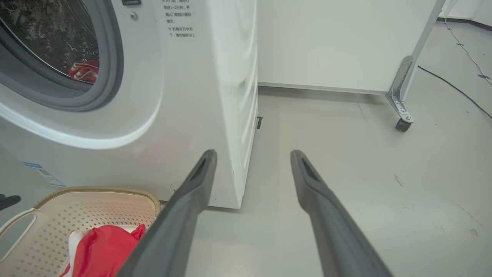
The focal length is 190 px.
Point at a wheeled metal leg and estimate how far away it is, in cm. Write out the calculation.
Location: (393, 95)
Opposite edges: (399, 66), (400, 130)
Apparent size = sqrt((400 - 399)**2 + (130 - 66)**2) = 64 px
Actual size ~ 24.0 cm
Distance from the camera = focal length * actual size / apparent size = 190 * 24.0 / 64 = 71.2 cm
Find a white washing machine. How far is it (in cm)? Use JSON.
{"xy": [122, 131], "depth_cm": 33.8}
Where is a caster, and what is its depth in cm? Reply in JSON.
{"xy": [402, 125], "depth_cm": 67.7}
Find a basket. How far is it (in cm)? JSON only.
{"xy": [81, 208], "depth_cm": 41.1}
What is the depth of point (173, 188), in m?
0.42
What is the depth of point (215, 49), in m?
0.20
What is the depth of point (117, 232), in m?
0.38
